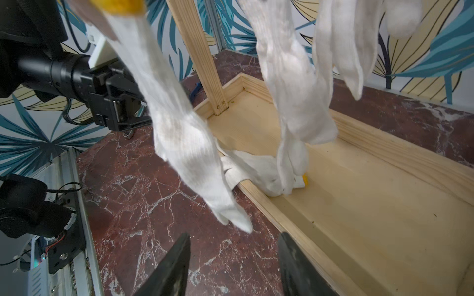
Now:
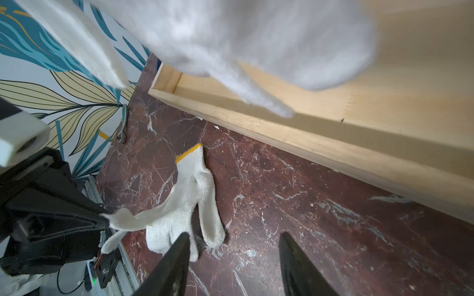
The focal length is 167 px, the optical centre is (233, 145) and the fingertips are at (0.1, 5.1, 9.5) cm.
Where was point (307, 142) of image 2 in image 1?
[292, 230]
